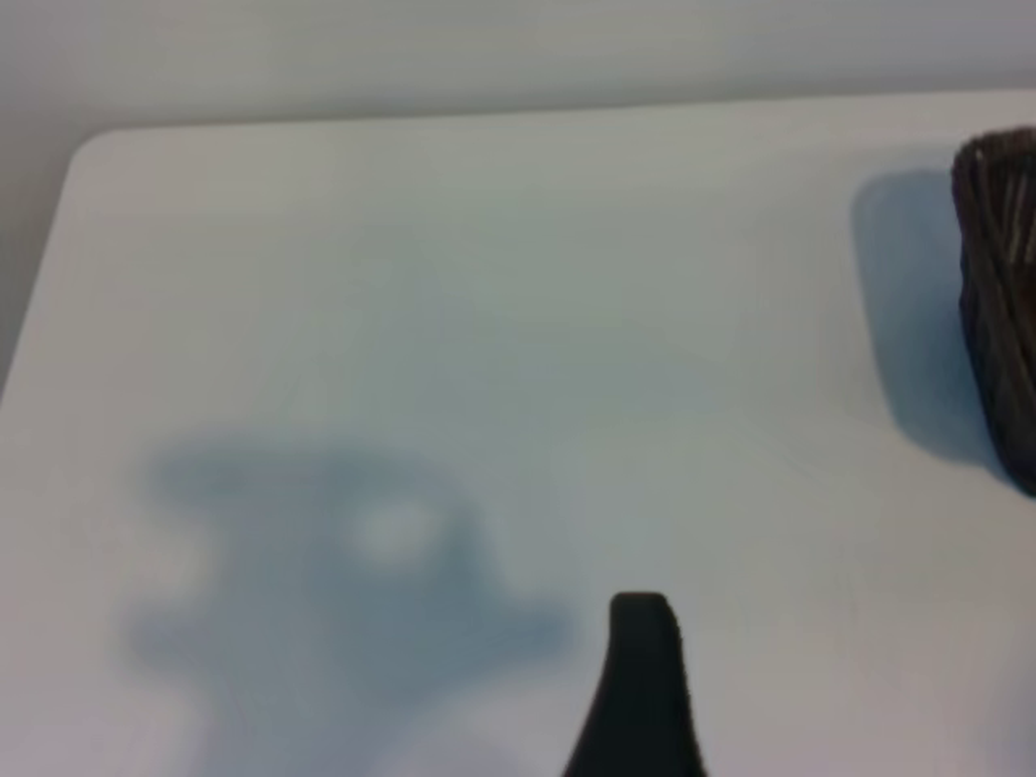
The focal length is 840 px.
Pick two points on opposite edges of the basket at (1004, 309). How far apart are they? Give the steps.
Actual size ~ 19.6 cm
Opposite edges: (993, 131), (993, 447)
Apparent size = 447 - 131 = 316 px
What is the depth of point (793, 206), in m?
0.563
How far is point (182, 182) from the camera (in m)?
0.594
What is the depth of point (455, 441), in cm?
47.2
